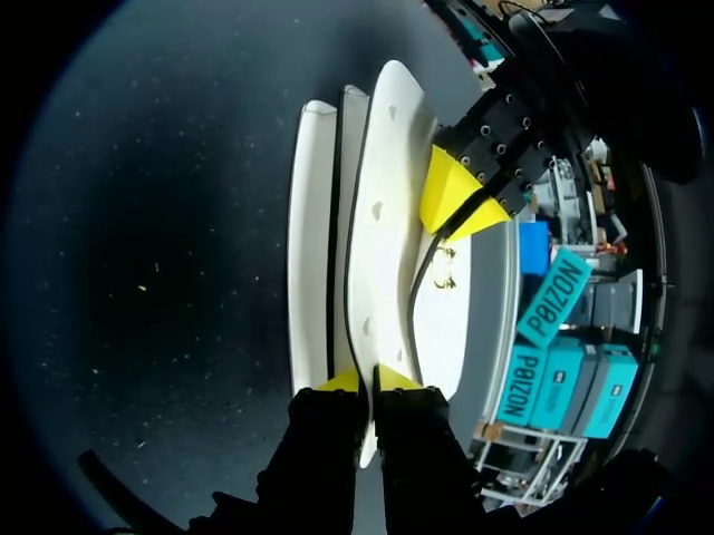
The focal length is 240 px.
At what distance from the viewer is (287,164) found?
104 mm

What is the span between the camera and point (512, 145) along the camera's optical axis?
0.293 feet

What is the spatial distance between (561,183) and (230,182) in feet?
9.540

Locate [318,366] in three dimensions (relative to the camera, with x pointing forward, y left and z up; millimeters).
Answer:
(118, 28, -48)

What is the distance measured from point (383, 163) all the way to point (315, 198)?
41 millimetres

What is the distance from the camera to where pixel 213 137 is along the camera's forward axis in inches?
2.90

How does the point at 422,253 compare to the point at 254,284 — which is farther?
the point at 422,253

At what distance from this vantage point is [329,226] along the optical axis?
11.8 centimetres

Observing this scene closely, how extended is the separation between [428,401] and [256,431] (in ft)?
0.297

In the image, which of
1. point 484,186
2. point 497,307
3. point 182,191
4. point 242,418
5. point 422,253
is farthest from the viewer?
point 497,307

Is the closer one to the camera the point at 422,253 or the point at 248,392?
the point at 248,392

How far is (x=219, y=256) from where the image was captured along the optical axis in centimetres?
8.4

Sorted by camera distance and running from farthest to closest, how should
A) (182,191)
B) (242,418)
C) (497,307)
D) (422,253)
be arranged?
1. (497,307)
2. (422,253)
3. (242,418)
4. (182,191)

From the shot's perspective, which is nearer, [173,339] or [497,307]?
[173,339]

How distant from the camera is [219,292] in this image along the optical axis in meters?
0.085

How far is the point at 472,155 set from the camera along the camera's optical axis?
0.299 feet

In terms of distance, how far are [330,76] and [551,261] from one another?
3.093 ft

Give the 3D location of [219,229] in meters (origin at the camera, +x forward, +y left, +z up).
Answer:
(0.083, 0.063, 0.020)

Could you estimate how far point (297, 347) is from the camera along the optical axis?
4.53 inches

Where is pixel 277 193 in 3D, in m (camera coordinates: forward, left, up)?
(0.102, 0.044, 0.040)

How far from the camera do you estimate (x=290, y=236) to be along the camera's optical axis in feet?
0.354

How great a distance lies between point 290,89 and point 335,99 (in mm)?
35

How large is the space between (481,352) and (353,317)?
1.190ft
